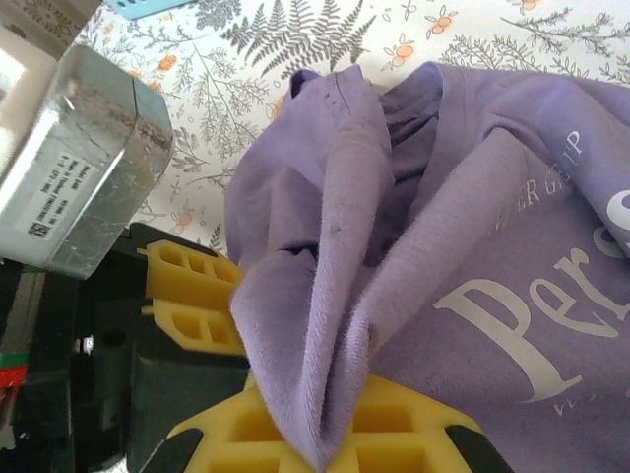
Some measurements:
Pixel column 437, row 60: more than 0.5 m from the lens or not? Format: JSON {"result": false}
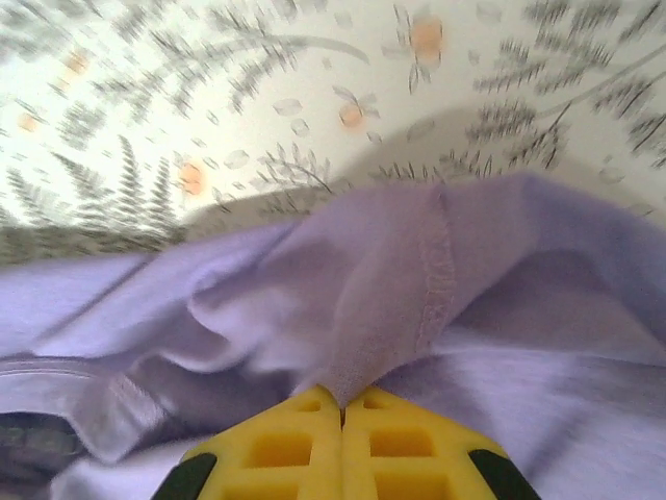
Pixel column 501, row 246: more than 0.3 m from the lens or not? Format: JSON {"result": false}
